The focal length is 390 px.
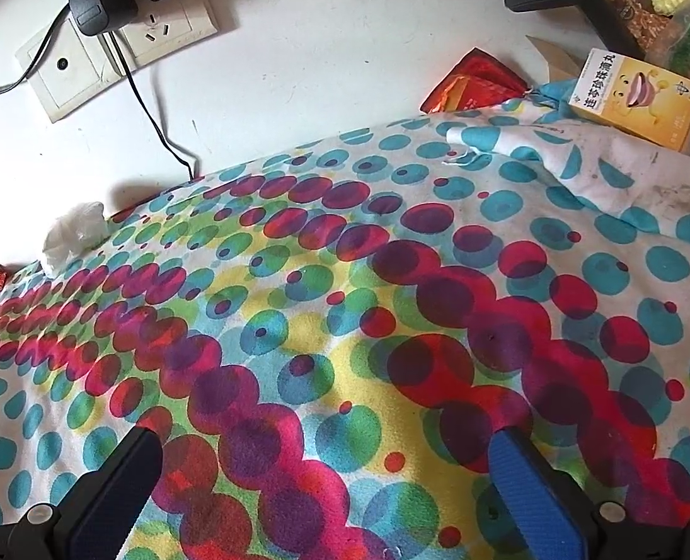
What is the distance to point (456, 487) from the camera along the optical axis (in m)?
0.103

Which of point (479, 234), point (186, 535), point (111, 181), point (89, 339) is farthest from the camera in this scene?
point (111, 181)

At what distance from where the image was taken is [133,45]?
228 mm

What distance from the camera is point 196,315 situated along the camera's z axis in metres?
0.196

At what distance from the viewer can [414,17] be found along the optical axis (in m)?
0.249

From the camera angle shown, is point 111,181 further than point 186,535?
Yes

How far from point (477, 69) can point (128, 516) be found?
0.338 meters

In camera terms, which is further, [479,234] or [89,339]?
[89,339]

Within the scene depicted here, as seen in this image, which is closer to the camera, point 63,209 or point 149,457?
point 149,457

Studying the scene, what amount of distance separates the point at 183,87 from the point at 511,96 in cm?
27.0

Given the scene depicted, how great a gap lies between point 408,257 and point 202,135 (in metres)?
0.221

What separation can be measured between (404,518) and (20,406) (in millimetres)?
250

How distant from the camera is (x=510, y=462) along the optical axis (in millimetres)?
88

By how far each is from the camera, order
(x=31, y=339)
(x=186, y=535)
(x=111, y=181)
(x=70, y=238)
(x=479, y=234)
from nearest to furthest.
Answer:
(x=186, y=535) < (x=479, y=234) < (x=31, y=339) < (x=70, y=238) < (x=111, y=181)

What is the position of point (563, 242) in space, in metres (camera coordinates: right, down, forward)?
(0.105, -0.020, 0.166)

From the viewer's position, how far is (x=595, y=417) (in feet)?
0.349

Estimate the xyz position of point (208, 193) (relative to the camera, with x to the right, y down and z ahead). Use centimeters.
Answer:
(-11.0, -7.2, 29.7)

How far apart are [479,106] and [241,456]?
1.016ft

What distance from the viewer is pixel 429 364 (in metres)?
0.139

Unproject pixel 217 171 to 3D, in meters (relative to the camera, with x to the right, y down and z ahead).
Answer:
(-0.111, -0.098, 0.321)

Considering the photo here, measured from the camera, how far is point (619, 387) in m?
0.110

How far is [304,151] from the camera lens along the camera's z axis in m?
0.302

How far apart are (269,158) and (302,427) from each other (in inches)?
9.42
